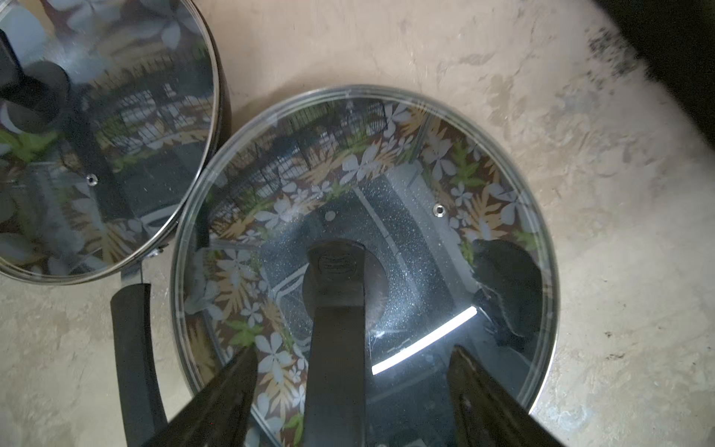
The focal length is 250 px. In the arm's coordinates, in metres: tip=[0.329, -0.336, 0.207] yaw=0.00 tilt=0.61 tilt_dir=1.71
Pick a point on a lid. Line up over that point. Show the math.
Lid: at (100, 165)
Going straight down, the gripper lands at: (361, 332)
Gap right in the image: about -0.258 m
Gap up in the image: about 0.119 m
Image right, in the arm's axes = (cos(yaw), sin(yaw)) = (cos(0.00), sin(0.00)) = (1.000, 0.000)
Image up, in the arm's axes = (-sin(yaw), cos(yaw)) = (0.000, 1.000)
Move = gap right * image right + gap up * image up = -0.258 * (1.000, 0.000) + 0.119 * (0.000, 1.000) = (-0.258, 0.119) m
Target = tip + move = (0.329, -0.336) + (-0.258, 0.119) = (0.071, -0.217) m
Length of the move = sqrt((-0.258)^2 + 0.119^2) = 0.284 m
Already lined up (within 0.02 m)? 0.284 >= 0.02, so no
